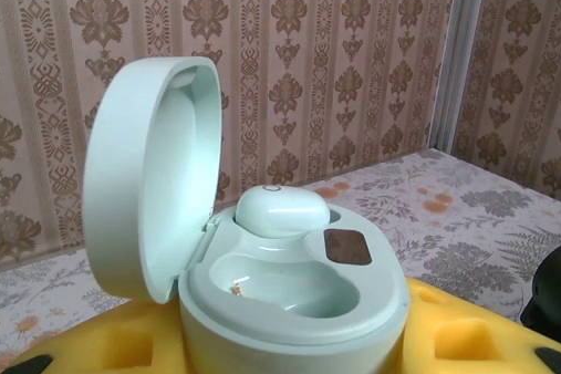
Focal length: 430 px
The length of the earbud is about twenty millimetres.
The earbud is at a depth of ninety millimetres.
